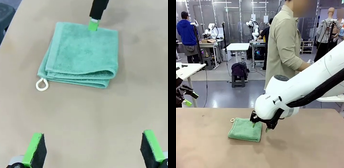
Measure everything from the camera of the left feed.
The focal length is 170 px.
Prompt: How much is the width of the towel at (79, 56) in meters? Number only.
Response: 0.176

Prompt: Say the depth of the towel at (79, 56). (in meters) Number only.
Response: 0.433

